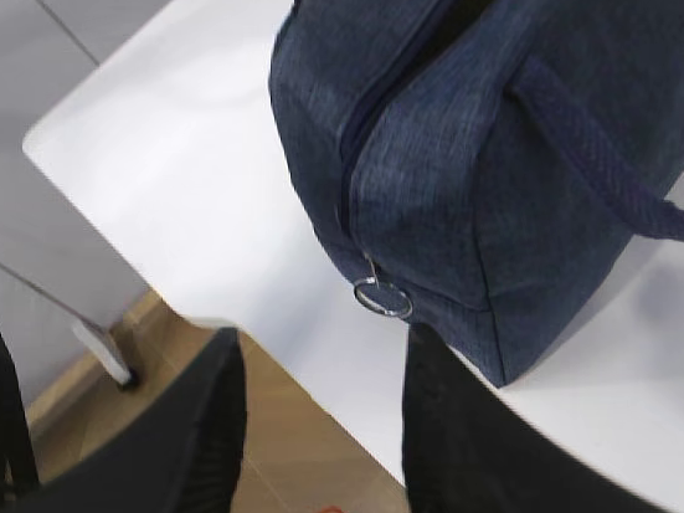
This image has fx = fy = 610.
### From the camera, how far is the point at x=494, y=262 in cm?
The image puts the point at x=494, y=262 at a depth of 23.4 centimeters.

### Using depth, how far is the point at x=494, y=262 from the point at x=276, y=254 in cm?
Measured in 3D, the distance from the point at x=494, y=262 to the point at x=276, y=254 is 24.1 centimeters.

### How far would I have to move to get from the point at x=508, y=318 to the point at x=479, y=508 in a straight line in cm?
From the point at x=508, y=318 to the point at x=479, y=508 it is 20.7 centimeters.

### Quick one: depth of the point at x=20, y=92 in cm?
The depth of the point at x=20, y=92 is 106.7 centimeters.

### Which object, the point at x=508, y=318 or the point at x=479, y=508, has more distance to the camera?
Seen from the camera, of the point at x=508, y=318 and the point at x=479, y=508 the further one is the point at x=508, y=318.

